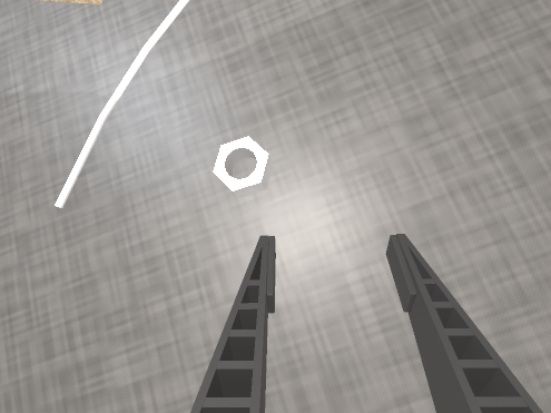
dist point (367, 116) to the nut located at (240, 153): 6.9 cm
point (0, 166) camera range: 22.2 cm
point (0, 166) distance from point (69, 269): 8.5 cm
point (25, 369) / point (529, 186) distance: 26.8 cm
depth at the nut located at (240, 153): 18.8 cm
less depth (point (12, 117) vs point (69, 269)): point (69, 269)
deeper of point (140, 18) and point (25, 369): point (140, 18)
